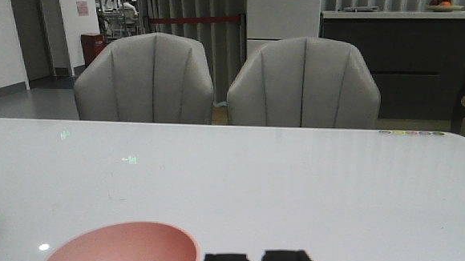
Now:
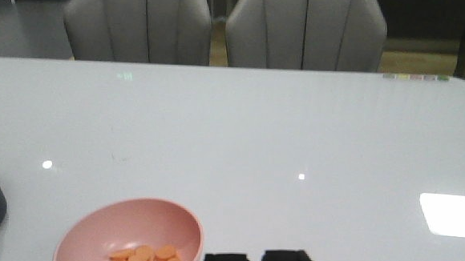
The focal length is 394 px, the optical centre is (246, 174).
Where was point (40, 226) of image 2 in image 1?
[27, 259]
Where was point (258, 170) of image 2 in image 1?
[258, 208]
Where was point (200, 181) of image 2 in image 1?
[199, 218]
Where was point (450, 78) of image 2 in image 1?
[445, 133]
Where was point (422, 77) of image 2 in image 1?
[417, 132]
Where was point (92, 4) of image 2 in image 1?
[102, 77]
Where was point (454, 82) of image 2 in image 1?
[450, 136]
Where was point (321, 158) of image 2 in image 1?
[322, 198]
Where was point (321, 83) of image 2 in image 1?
[319, 137]
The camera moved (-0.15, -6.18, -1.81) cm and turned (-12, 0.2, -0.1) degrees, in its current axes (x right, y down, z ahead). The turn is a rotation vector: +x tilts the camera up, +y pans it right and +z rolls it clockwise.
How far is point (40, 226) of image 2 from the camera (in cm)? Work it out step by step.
Same point in image 1: (27, 259)
Lens distortion: small
Corrected for the turn = (27, 259) rotated by (12, -0.2, 0.1) degrees = (30, 175)
Disparity in y = 175 - 226 = -51 px
Pixels from centre = 175 - 174 = 1 px
Depth = (focal length * move down - pixels from centre * move ahead) / disparity = (394 * (-6.18) - 1 * (-1.81)) / (-51) = (-2434.92 - (-1.81)) / (-51) = -2433.11 / (-51) = 47.7 cm
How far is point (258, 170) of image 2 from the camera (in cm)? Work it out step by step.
Same point in image 1: (258, 208)
Lens distortion: small
Corrected for the turn = (258, 208) rotated by (12, -0.2, 0.1) degrees = (257, 125)
Disparity in y = 125 - 170 = -45 px
Pixels from centre = 125 - 174 = -49 px
Depth = (focal length * move down - pixels from centre * move ahead) / disparity = (394 * (-6.18) - (-49) * (-1.81)) / (-45) = (-2434.92 - 88.69) / (-45) = -2523.61 / (-45) = 56.1 cm
